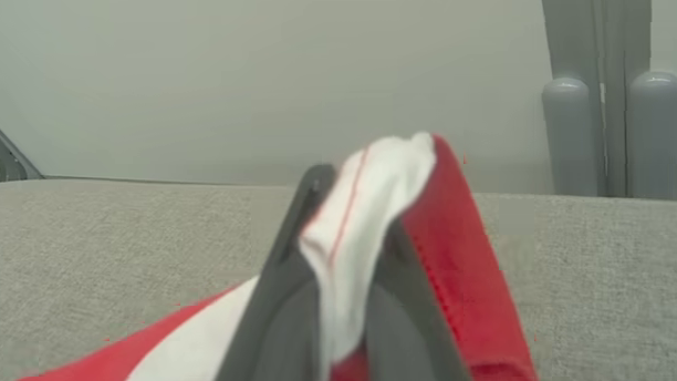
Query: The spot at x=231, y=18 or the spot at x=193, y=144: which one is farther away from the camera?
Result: the spot at x=193, y=144
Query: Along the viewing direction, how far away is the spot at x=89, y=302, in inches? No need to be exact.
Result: approx. 11 in
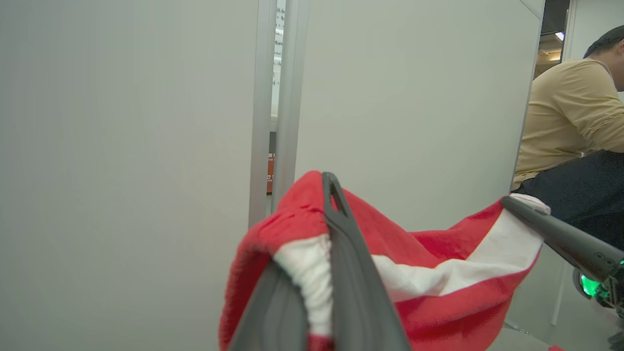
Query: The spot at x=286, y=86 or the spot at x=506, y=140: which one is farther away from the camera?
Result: the spot at x=506, y=140
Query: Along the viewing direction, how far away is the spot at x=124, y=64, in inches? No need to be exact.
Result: approx. 12 in
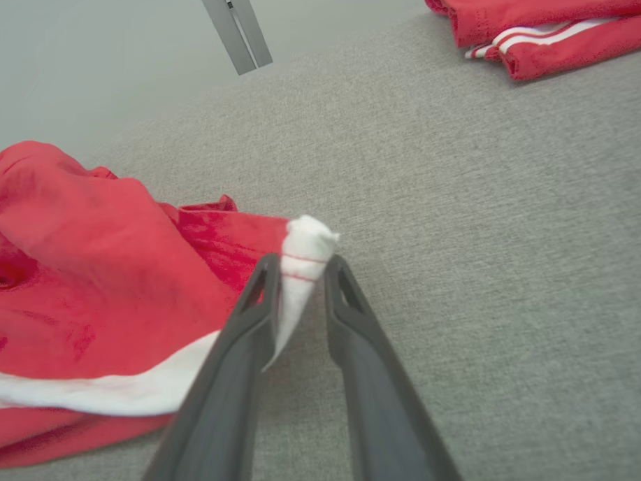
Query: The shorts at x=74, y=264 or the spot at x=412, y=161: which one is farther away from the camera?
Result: the spot at x=412, y=161
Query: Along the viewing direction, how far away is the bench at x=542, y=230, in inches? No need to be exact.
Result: approx. 6 in
